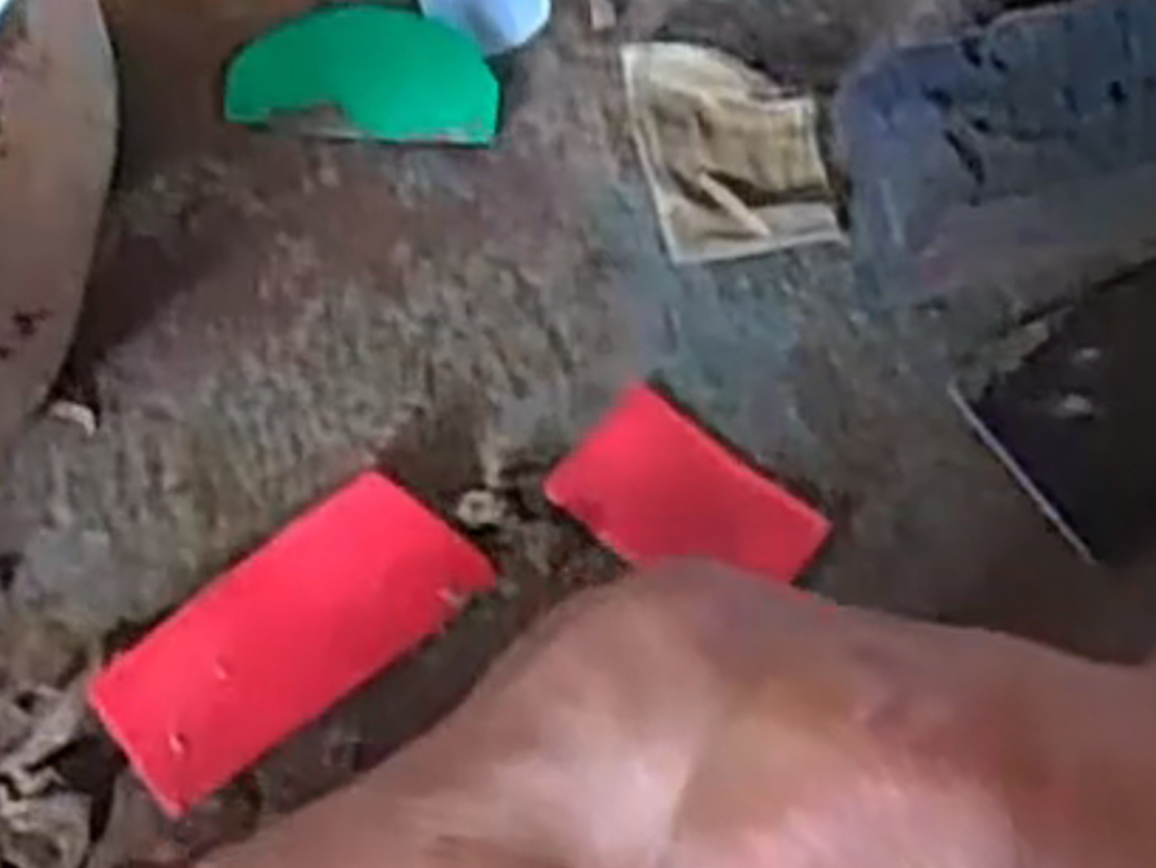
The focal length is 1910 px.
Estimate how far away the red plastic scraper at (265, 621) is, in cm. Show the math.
Edge pixels: (121, 756), (449, 523)
True size ≈ 11.4 cm
Apparent size = sqrt((449 - 121)^2 + (756 - 523)^2) = 402 px
Distance from the camera = focal length * true size / apparent size = 1910 * 11.4 / 402 = 54.2 cm
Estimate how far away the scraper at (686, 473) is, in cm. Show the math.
Edge pixels: (590, 428), (796, 582)
True size ≈ 7.5 cm
Apparent size = sqrt((796 - 590)^2 + (582 - 428)^2) = 257 px
Distance from the camera = focal length * true size / apparent size = 1910 * 7.5 / 257 = 55.7 cm
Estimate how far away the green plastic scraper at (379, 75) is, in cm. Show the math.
Edge pixels: (228, 63), (503, 99)
True size ≈ 8.8 cm
Apparent size = sqrt((503 - 228)^2 + (99 - 63)^2) = 277 px
Distance from the camera = focal length * true size / apparent size = 1910 * 8.8 / 277 = 60.7 cm
